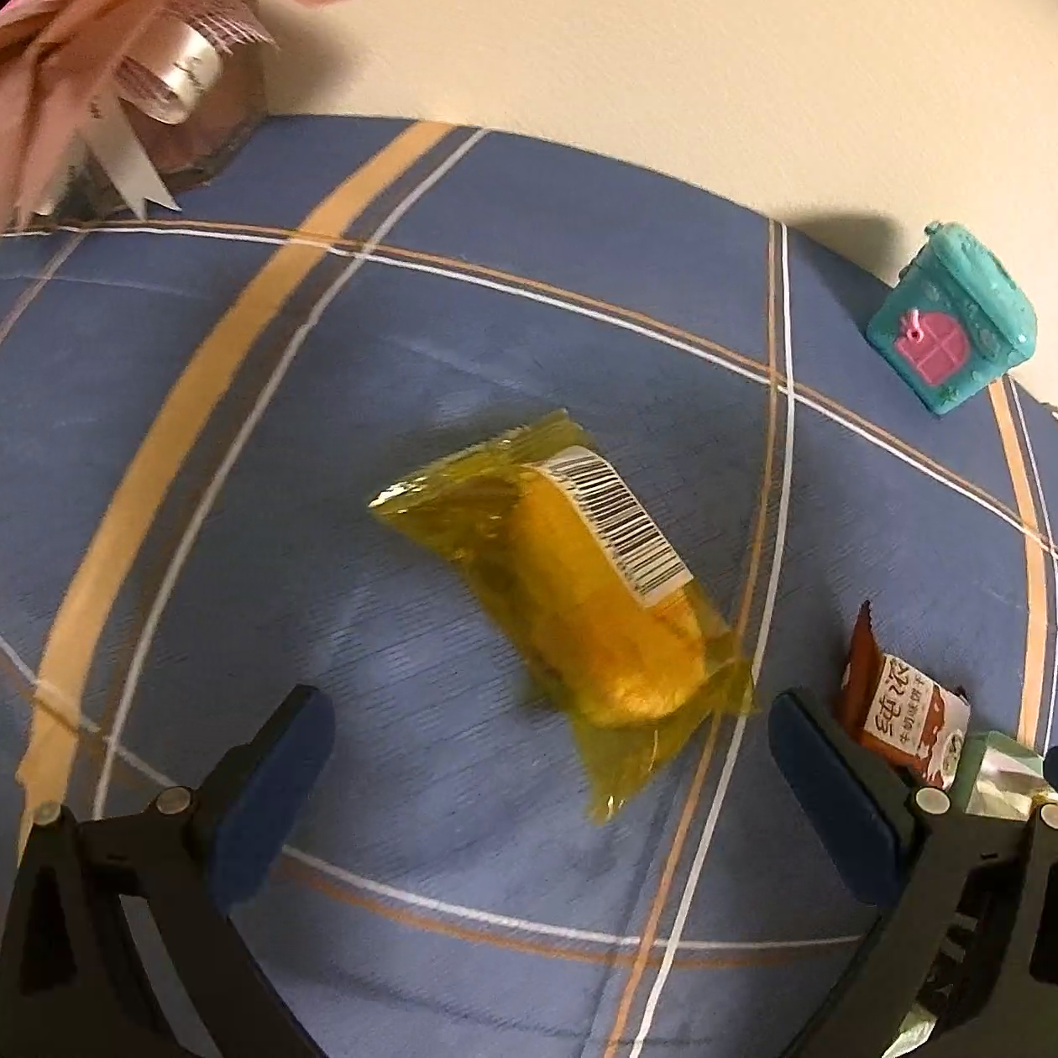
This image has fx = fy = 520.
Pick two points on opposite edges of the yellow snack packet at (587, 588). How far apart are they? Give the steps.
True size ≈ 5.0 cm
Opposite edges: (512, 643), (663, 534)
Apparent size = √((663 − 512)² + (643 − 534)²) = 186 px
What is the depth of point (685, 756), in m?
0.152
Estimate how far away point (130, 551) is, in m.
0.140
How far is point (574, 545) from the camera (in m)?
0.125
